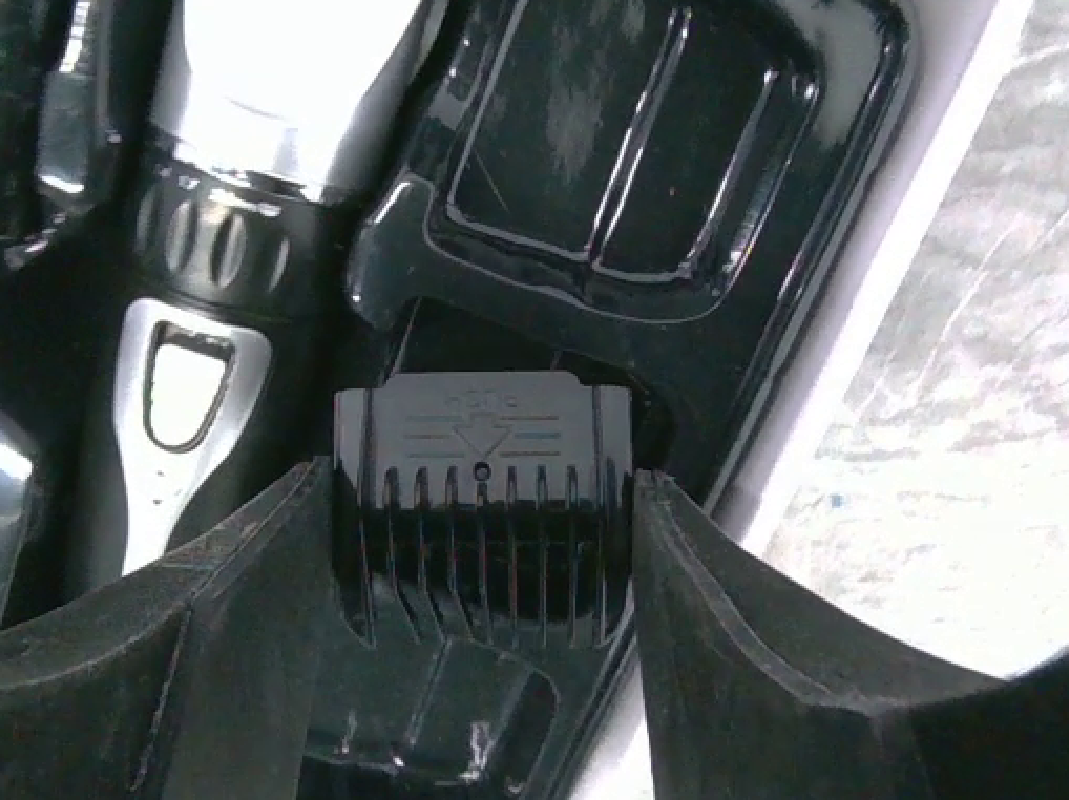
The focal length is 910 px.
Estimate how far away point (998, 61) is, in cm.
13.3
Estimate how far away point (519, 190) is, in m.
0.148
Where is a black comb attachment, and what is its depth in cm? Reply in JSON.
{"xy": [477, 454], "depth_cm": 13.3}
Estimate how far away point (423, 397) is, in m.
0.138
